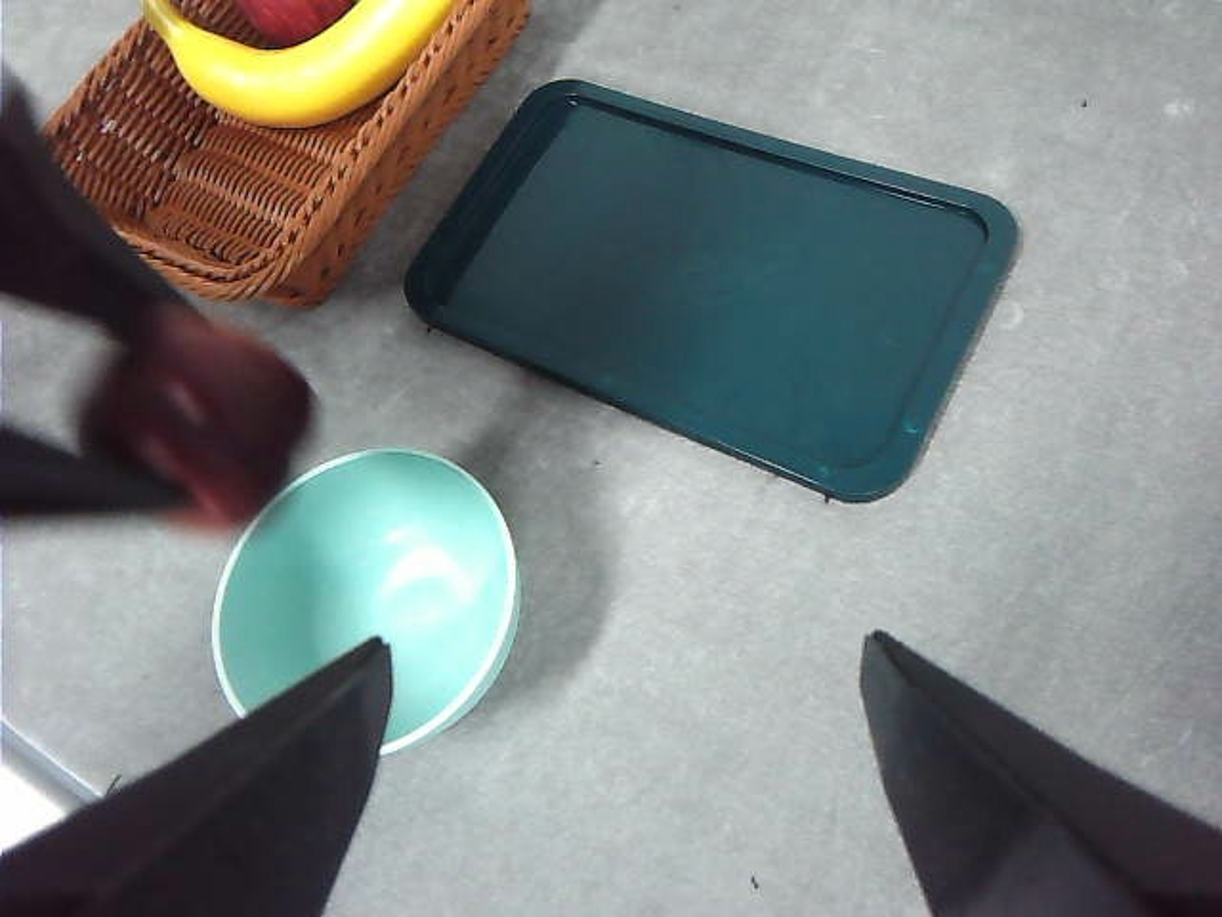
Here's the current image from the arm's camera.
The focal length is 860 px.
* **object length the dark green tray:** 0.27 metres
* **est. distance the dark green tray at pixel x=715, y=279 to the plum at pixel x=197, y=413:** 0.26 metres
